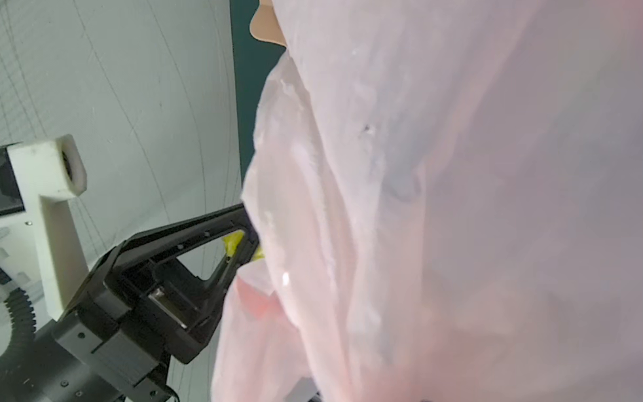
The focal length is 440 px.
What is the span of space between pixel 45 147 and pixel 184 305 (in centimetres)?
10.5

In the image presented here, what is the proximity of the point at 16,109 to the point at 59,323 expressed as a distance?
517mm

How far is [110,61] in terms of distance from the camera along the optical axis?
719mm

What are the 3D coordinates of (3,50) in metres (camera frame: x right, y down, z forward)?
(-0.404, -0.188, 0.660)

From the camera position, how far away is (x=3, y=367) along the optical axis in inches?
10.58

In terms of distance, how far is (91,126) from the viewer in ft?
2.336

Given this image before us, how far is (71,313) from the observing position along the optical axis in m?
0.259

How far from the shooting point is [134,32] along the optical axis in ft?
2.397

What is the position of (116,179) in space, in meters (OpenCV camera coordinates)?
(-0.295, -0.033, 0.731)

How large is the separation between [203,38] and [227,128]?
144 mm

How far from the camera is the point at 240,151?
796mm

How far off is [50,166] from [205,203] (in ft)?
1.754

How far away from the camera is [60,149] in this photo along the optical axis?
10.29 inches

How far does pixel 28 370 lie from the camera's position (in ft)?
0.876

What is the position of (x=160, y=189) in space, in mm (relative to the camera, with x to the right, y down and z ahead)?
(-244, -19, 760)

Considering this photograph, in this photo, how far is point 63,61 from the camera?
692 millimetres
